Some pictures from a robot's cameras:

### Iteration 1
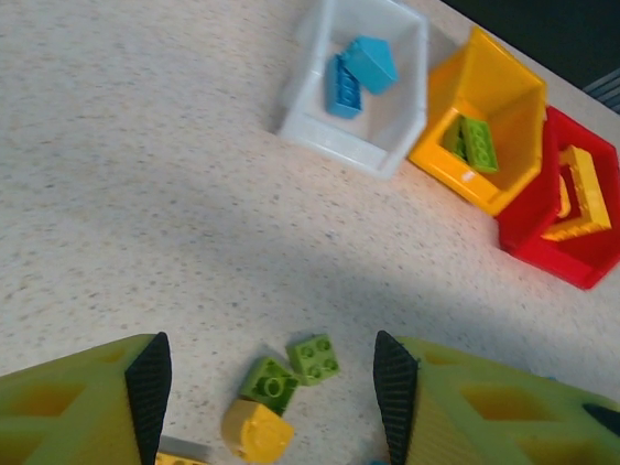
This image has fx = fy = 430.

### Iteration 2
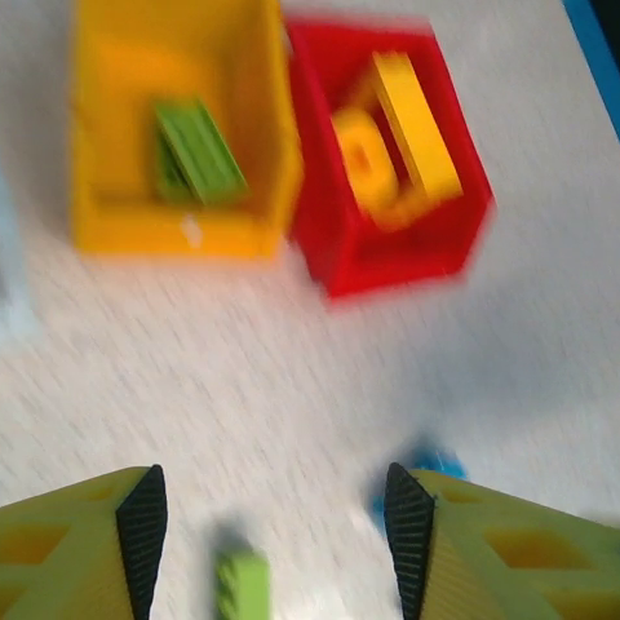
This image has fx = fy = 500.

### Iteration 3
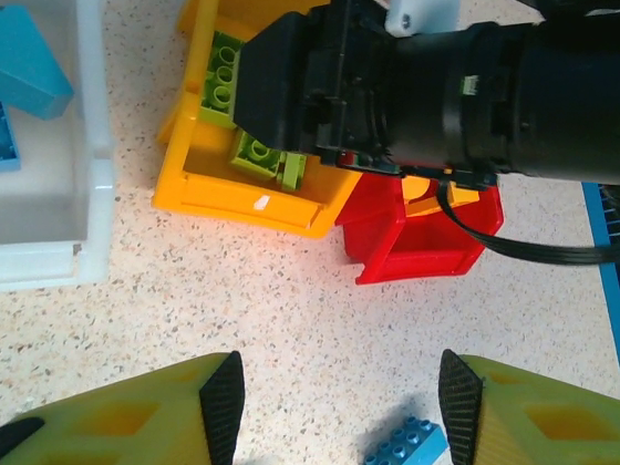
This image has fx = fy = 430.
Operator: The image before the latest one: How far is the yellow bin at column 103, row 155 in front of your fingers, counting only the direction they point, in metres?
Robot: 0.260 meters
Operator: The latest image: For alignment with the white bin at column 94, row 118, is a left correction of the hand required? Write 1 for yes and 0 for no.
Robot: 1
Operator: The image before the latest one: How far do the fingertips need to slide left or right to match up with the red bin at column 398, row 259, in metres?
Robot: right: 0.080 meters
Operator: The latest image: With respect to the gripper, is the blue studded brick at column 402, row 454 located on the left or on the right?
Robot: right
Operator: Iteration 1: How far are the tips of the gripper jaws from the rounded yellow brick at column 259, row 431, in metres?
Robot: 0.213 meters
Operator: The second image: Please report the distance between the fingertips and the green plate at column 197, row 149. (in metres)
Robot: 0.260 meters
